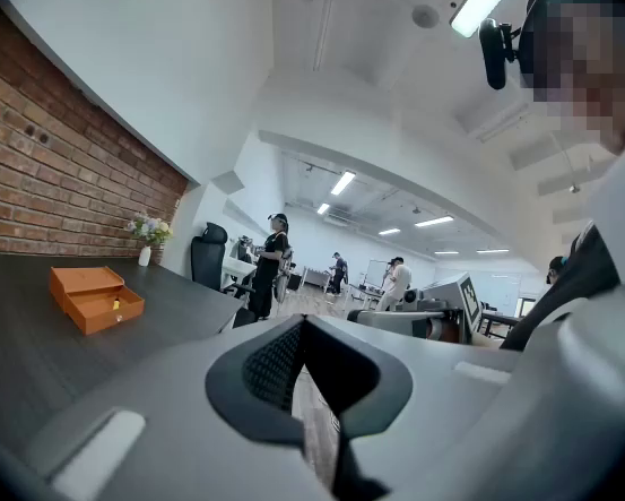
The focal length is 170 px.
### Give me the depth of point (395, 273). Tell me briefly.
Maybe 3.22 metres.

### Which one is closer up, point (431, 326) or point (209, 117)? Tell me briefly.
Point (431, 326), by the look of it.

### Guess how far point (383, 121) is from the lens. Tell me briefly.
1.41 metres from the camera.

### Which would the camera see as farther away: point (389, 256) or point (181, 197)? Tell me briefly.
Point (389, 256).

